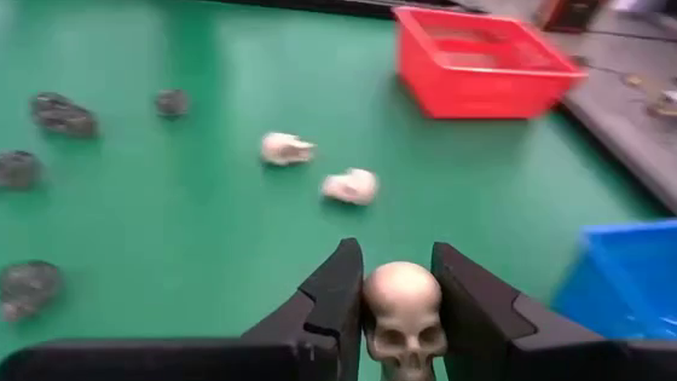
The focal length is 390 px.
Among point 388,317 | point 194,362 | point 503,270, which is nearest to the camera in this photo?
point 194,362

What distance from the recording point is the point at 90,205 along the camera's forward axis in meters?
0.216

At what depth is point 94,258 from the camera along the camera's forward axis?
0.638 feet

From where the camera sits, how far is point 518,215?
0.271 metres

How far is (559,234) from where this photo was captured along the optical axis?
0.870ft

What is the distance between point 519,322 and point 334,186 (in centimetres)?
18.6

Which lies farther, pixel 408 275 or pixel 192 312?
pixel 192 312

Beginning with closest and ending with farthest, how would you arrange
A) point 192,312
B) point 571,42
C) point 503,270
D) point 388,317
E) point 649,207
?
1. point 388,317
2. point 192,312
3. point 503,270
4. point 649,207
5. point 571,42

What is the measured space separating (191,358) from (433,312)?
57mm

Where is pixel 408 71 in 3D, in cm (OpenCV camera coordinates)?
(6.5, -11.0, 36.2)

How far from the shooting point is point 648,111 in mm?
2291

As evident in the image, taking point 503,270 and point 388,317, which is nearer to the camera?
point 388,317

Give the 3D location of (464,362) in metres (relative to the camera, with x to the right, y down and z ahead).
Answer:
(0.025, 0.034, 0.075)

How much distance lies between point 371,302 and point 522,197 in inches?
9.59

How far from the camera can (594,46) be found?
2.909 meters

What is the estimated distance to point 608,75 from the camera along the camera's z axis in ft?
8.501

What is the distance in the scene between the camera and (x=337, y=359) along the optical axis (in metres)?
0.064

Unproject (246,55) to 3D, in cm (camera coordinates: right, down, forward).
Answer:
(-8.3, -12.3, 36.0)

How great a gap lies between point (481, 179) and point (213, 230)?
19.6 cm

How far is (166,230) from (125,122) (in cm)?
9.9

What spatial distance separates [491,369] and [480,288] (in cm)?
1.6

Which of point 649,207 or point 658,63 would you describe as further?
point 658,63

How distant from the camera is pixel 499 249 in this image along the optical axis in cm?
24.5
